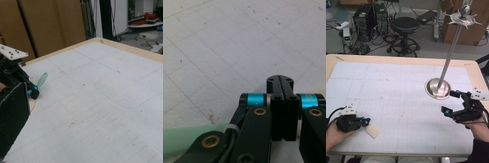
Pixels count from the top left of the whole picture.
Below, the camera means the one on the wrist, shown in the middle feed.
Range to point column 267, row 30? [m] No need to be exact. The camera is 0.15 m from point column 267, row 30.
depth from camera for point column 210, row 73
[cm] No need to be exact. Point column 210, row 73 sits about 12 cm away.
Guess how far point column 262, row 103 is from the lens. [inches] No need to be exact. Roughly 3 in from the viewpoint.
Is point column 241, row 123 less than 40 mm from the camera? No
